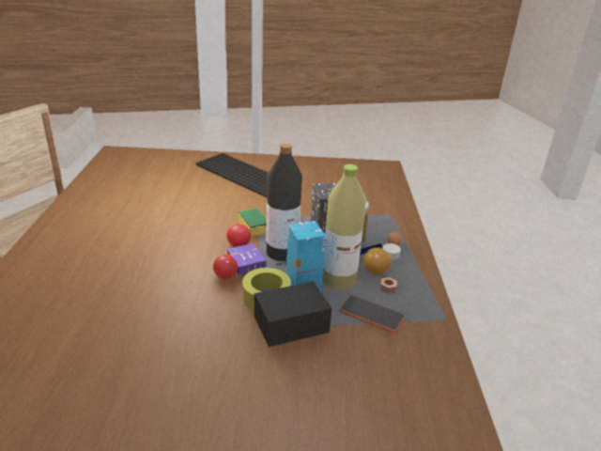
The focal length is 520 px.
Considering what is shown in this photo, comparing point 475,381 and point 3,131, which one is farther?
point 3,131

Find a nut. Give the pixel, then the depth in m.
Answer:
(388, 286), 1.283 m

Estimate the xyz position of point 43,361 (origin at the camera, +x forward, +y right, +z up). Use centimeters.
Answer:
(104.9, -51.5, -27.2)

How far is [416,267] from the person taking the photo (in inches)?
54.90

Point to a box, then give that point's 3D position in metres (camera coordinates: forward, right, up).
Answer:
[292,313], at (1.102, -0.017, -0.185)

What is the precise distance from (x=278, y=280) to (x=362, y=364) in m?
0.30

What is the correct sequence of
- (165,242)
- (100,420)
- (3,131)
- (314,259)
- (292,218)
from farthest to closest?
(3,131)
(165,242)
(292,218)
(314,259)
(100,420)

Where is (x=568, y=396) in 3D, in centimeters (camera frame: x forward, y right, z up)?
(198.8, 102.0, -65.2)

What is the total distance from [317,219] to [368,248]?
16.2 centimetres

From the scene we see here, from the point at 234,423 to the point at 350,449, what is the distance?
0.696 feet

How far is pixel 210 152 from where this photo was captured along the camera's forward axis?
1990 mm

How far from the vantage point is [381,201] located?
1711 mm

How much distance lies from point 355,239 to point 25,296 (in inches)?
30.74

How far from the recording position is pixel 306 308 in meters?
1.12

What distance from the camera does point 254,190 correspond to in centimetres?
171.5

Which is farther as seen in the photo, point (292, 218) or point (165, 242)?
point (165, 242)

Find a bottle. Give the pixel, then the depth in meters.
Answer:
(344, 231), 1.210 meters

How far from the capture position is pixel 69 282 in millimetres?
1270

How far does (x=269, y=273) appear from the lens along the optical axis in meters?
1.26

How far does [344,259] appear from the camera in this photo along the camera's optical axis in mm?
1250
